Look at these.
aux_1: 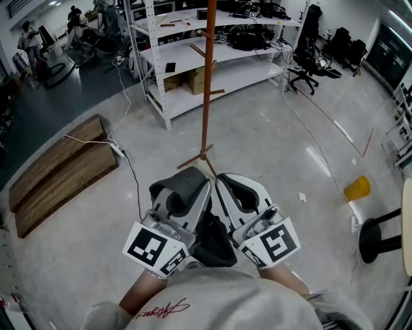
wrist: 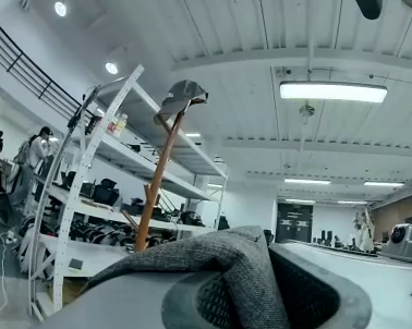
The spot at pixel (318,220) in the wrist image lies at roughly four hundred twenty-two centimetres from the camera.
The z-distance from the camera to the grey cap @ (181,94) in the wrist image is seventy centimetres.
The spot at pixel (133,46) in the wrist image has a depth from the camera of one hundred eighty-eight centimetres.
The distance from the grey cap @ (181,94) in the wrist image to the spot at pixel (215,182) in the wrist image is five hundred fifty-five centimetres.
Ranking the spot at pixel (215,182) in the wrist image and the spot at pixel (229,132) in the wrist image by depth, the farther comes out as the spot at pixel (215,182) in the wrist image.
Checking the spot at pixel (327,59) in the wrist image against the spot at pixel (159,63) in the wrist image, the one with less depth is the spot at pixel (327,59) in the wrist image.
